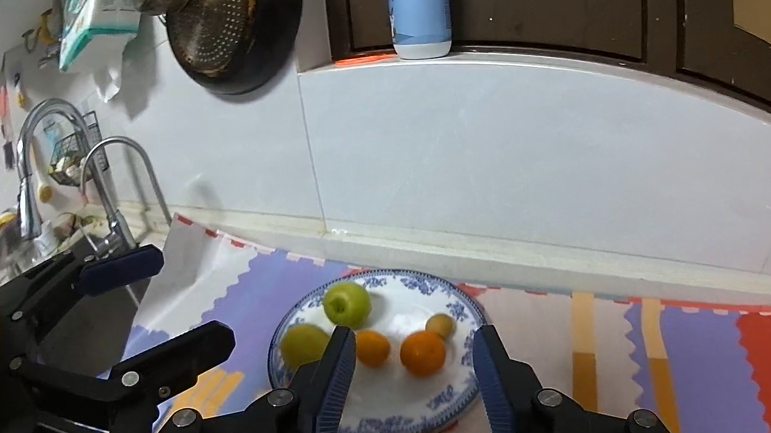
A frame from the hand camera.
[request] Verify: width of the small round orange at <423, 349> > 90 mm?
A. Yes B. No
[reply] B.
[request] Tell me the distance between the blue-patterned plate at <389, 406> and the small round orange at <423, 349>.
A. 36 mm B. 91 mm C. 58 mm D. 143 mm
[reply] C.
